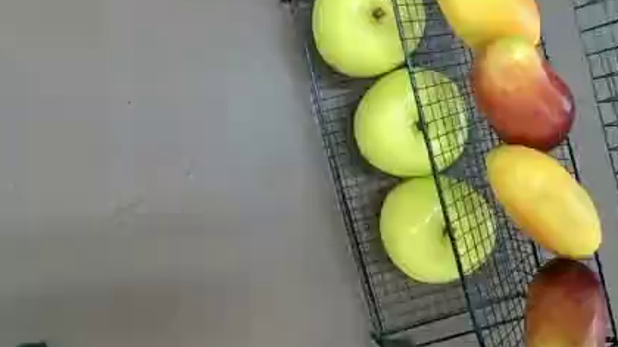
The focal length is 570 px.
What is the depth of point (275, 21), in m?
0.64
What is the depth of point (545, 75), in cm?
43.5
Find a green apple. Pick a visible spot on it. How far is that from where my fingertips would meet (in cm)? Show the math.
Where the fingertips would meet: at (222, 344), depth: about 15.6 cm
Green apple: at (358, 40), depth: about 54.5 cm
Forward = object depth - fingertip depth = 54.5 - 15.6 = 38.9 cm
Right of the fingertips: about 10.9 cm
Down from the fingertips: about -15.5 cm
Straight-line distance = sqrt(forward^2 + right^2 + down^2) = sqrt(38.9^2 + 10.9^2 + (-15.5)^2) = 43.3 cm
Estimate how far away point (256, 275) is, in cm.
63.6
